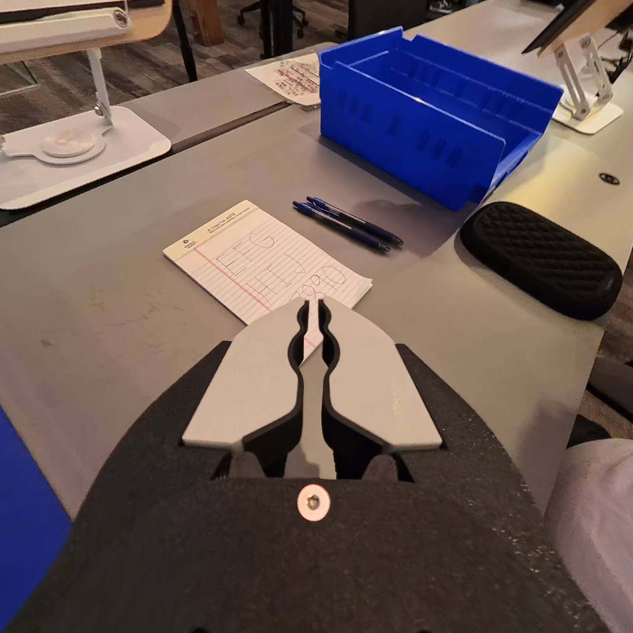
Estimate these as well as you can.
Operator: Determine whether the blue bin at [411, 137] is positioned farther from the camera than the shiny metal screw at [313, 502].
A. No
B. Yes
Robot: B
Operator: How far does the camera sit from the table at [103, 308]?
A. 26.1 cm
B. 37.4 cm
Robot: A
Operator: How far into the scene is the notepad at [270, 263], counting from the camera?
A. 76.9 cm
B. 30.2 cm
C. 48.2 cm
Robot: B
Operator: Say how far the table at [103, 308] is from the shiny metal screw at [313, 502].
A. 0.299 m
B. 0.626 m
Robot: A
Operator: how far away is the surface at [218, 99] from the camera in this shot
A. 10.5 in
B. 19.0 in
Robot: B
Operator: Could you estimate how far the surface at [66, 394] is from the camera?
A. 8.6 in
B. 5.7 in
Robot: A
